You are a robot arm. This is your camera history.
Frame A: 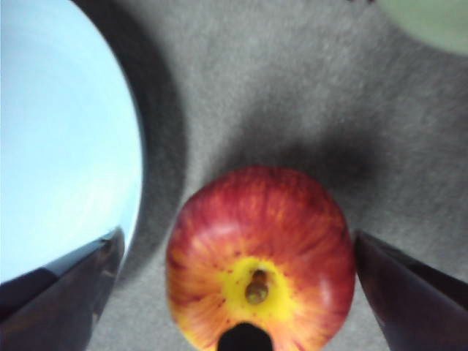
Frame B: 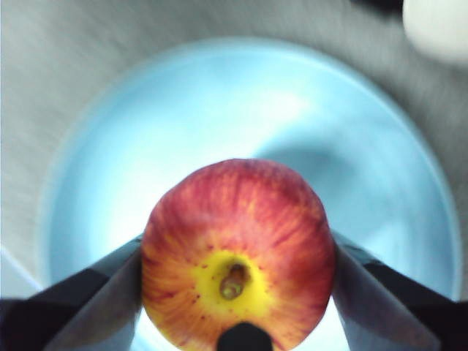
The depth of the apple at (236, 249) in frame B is 3.7in.
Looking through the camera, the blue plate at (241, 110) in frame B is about 7.1in away.
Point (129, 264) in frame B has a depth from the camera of 4.0in.
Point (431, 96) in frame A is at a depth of 5.9in.
